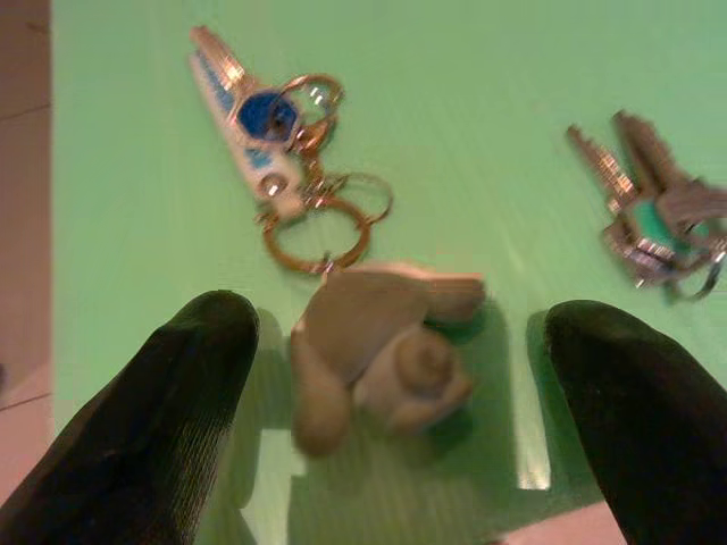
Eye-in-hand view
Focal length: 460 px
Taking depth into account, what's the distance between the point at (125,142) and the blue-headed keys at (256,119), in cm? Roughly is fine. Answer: 5cm
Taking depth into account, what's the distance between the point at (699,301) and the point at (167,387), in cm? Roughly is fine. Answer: 11cm
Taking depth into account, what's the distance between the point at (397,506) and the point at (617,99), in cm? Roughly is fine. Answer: 12cm
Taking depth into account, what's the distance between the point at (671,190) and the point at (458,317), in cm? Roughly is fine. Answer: 6cm
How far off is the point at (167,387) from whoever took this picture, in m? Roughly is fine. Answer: 0.06m
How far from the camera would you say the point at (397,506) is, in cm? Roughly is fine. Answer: 10cm
